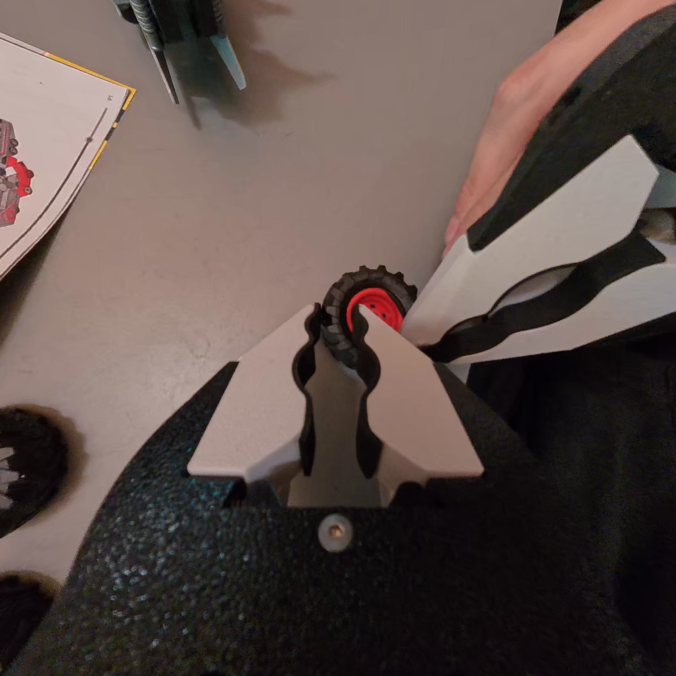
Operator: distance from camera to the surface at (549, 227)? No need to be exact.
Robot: 0.08 m
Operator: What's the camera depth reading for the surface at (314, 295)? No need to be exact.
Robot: 0.17 m
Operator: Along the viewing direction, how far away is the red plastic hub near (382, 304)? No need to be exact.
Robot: 0.15 m
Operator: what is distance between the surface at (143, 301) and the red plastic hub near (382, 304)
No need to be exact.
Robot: 0.13 m
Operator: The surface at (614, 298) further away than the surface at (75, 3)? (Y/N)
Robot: N
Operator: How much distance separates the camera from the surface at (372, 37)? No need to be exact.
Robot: 0.20 m
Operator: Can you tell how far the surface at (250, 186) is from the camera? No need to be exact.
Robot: 0.17 m
